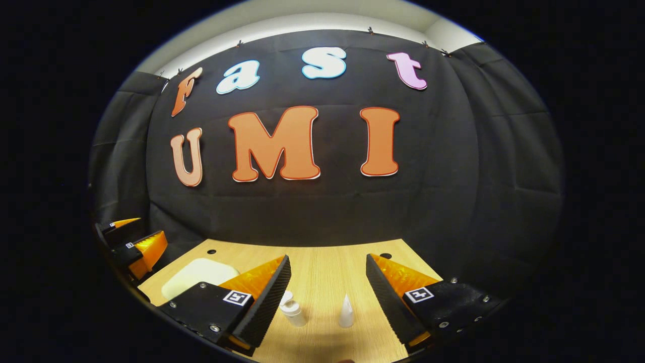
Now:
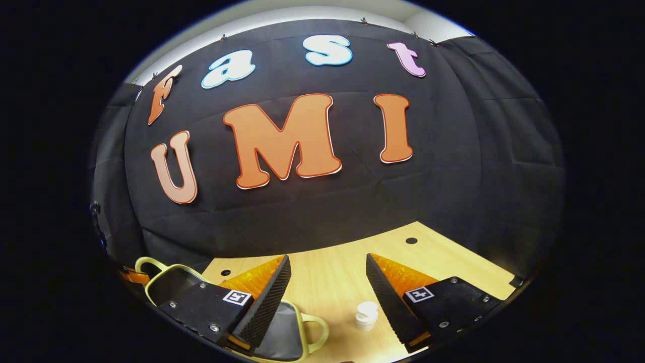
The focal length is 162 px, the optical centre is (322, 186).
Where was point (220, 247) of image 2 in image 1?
[214, 229]
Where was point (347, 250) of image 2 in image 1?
[323, 253]
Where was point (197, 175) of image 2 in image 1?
[204, 164]
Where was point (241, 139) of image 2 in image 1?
[239, 141]
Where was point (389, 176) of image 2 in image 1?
[370, 189]
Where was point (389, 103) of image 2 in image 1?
[376, 116]
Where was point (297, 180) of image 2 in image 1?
[280, 181]
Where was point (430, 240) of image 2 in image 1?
[405, 260]
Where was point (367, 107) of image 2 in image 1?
[354, 120]
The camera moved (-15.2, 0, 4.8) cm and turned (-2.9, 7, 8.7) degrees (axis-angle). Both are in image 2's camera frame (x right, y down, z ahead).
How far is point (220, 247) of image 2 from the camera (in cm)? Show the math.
Same point in image 1: (214, 229)
Lens distortion: too large to triangulate
Depth by eye ≈ 55.9 cm
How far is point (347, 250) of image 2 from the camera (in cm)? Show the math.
Same point in image 1: (323, 253)
Lens distortion: too large to triangulate
Depth by eye ≈ 63.2 cm
